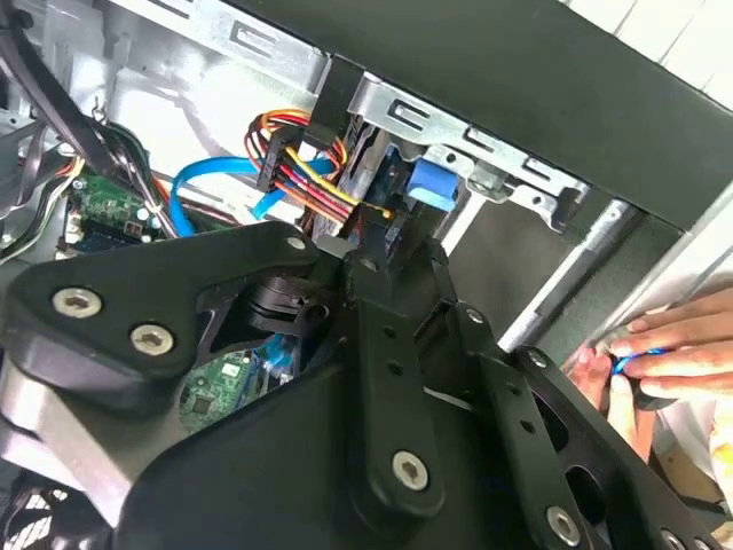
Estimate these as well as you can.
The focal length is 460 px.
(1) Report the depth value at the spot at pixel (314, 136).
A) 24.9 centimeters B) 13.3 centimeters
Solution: B
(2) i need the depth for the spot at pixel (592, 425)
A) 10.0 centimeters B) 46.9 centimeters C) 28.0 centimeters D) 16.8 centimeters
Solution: A
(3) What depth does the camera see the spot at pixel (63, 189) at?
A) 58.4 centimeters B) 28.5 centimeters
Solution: B
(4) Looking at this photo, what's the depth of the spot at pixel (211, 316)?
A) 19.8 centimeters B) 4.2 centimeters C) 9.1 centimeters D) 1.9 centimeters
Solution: C
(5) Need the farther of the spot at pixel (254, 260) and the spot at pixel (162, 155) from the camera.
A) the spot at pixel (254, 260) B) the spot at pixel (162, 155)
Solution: B
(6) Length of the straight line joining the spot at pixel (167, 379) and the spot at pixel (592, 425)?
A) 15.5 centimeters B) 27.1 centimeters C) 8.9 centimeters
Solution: C
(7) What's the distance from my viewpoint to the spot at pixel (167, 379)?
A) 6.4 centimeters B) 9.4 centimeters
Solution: A
